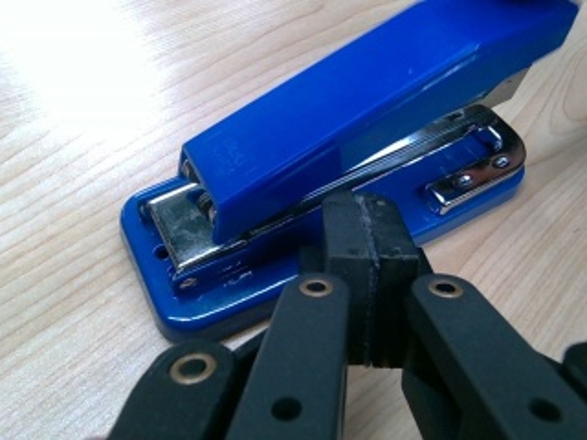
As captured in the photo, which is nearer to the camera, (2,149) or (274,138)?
(274,138)

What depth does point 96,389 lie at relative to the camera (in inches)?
3.94

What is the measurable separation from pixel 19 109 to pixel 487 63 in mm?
161

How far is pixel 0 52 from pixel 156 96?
0.232 ft

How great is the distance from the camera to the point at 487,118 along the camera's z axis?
0.434ft

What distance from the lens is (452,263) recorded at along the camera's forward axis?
0.411ft

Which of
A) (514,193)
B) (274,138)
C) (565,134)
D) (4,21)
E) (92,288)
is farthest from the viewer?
(4,21)

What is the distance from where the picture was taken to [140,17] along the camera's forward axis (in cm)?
19.2

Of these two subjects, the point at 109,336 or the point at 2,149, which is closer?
the point at 109,336

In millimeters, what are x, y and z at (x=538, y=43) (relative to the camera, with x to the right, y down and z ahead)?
(66, -48, 103)

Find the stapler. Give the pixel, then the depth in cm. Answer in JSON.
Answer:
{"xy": [358, 110], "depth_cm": 9.2}

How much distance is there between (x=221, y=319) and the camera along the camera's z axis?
0.335ft

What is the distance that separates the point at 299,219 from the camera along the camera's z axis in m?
0.104

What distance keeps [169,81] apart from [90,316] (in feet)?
0.330

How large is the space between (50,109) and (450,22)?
14.3 cm

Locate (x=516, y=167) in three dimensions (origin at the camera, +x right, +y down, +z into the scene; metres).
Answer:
(0.075, -0.018, 0.129)

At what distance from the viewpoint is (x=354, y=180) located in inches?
4.17

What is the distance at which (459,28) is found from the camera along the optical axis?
97 millimetres
